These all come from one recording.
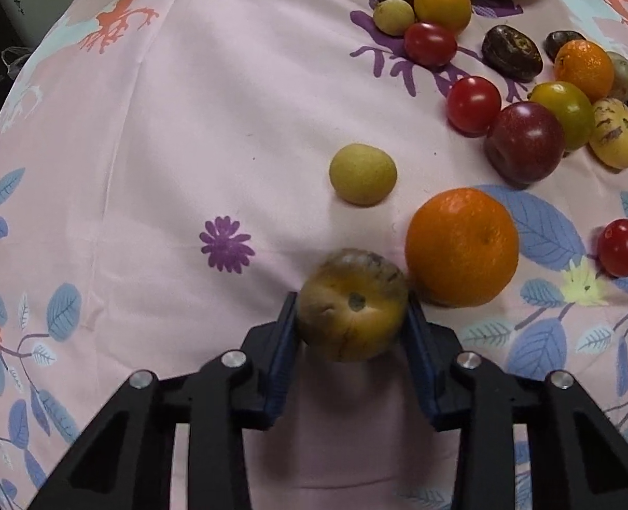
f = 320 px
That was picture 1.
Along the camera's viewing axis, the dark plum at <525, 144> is 10.9 centimeters out.
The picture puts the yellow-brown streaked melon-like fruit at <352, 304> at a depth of 10.5 centimeters.
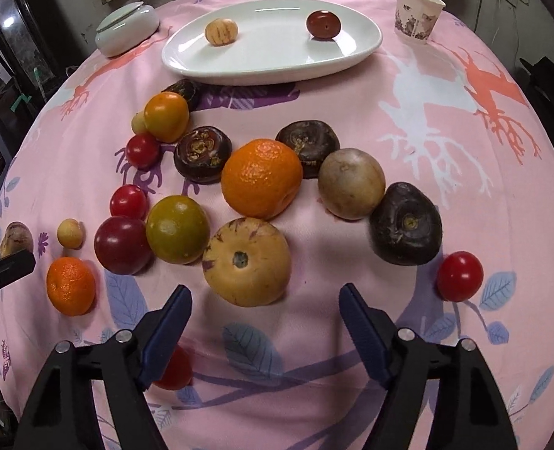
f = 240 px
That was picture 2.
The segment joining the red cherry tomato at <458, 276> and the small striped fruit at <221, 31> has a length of 33.1 centimeters.
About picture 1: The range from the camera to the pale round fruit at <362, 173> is 12.5 centimeters.
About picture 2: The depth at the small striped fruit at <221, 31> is 21.1 centimeters.
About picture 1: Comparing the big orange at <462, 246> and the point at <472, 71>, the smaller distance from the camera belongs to the big orange at <462, 246>.
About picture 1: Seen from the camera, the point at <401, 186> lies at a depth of 14.2 centimeters.
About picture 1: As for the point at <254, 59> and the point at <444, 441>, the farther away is the point at <254, 59>.
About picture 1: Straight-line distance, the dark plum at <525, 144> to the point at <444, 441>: 13.2 centimeters.
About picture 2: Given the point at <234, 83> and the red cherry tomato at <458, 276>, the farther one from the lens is the point at <234, 83>.
